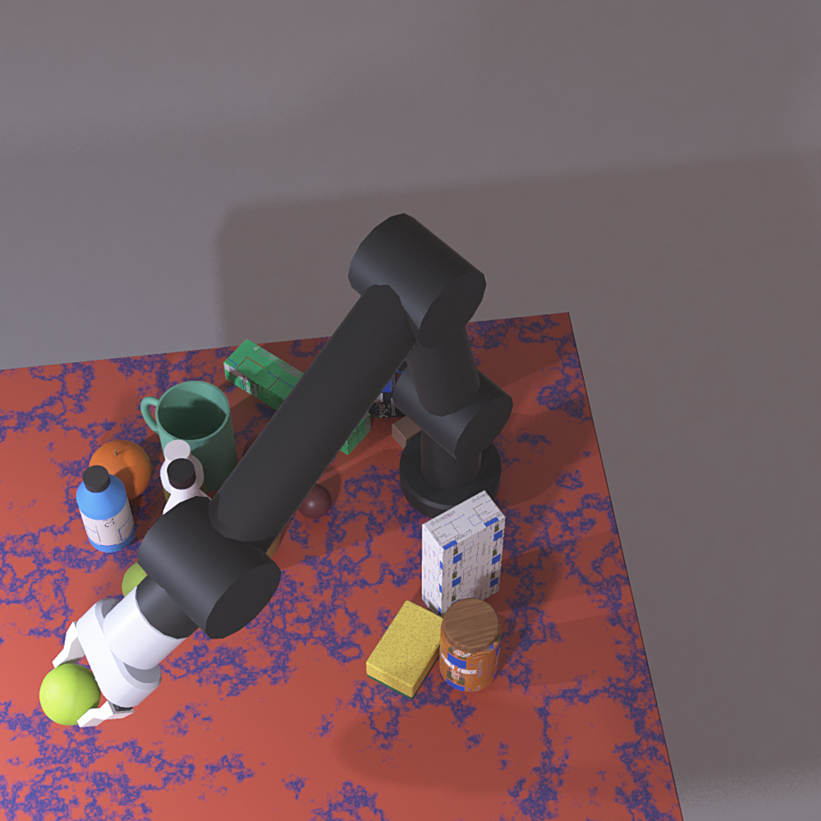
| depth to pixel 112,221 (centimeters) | 324 |
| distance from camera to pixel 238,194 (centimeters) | 327 |
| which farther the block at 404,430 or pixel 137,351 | pixel 137,351 |
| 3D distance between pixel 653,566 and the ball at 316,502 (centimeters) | 95 |
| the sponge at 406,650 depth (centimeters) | 193 |
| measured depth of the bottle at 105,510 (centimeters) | 197 |
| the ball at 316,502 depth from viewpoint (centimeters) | 204 |
